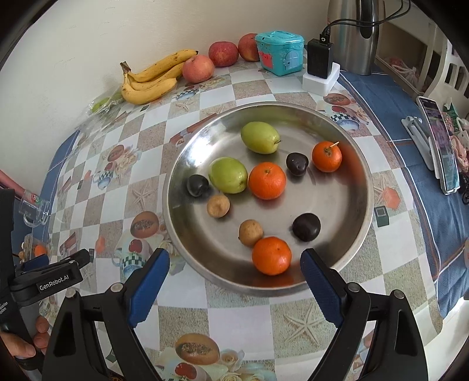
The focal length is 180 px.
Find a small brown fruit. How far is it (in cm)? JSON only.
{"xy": [251, 232], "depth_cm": 16.9}
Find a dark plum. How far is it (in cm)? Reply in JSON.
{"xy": [198, 185], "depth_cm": 20.9}
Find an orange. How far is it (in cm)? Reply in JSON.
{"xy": [271, 251], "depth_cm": 15.1}
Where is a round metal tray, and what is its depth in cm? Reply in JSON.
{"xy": [339, 197], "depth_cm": 17.9}
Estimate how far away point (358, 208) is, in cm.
15.3
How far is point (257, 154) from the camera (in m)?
0.23
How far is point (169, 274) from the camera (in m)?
0.19
